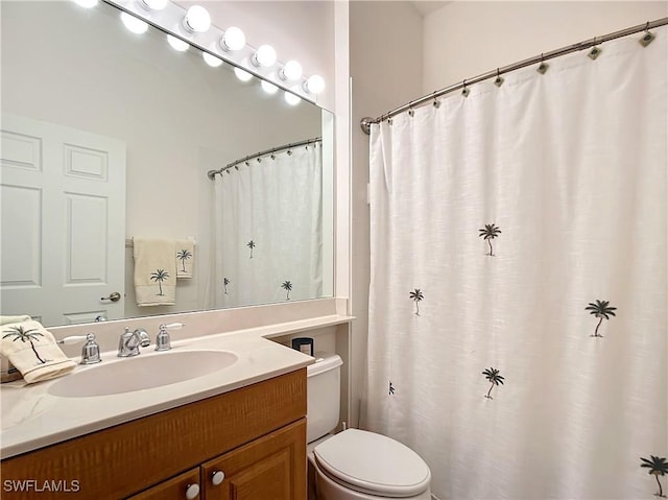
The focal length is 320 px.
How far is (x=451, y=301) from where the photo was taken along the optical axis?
1.37 meters

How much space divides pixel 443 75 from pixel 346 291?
1.58 metres

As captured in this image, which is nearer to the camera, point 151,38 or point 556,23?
point 151,38

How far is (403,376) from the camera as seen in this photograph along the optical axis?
153cm

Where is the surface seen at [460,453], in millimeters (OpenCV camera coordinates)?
(531, 853, 1329)

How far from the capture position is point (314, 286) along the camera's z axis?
167 cm

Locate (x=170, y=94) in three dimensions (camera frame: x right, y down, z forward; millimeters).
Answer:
(-613, -584, 1190)

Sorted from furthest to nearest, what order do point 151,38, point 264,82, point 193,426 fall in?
point 264,82 → point 151,38 → point 193,426

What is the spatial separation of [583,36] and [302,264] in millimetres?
1835

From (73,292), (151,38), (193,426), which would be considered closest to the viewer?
(193,426)

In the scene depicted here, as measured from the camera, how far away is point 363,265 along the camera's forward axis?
1700mm

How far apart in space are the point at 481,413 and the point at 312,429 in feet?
2.25

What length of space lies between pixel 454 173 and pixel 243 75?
3.36ft

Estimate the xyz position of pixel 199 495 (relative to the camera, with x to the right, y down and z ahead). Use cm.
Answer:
(-30, 55, 71)

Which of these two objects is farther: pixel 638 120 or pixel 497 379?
pixel 497 379

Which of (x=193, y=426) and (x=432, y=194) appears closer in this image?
(x=193, y=426)

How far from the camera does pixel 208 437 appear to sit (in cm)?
72

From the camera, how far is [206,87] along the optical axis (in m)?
1.29

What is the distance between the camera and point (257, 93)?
1479 millimetres

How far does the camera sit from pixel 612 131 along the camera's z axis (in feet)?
3.33

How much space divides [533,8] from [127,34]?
6.58 ft

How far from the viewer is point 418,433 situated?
4.80 ft

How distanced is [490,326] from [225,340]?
39.8 inches
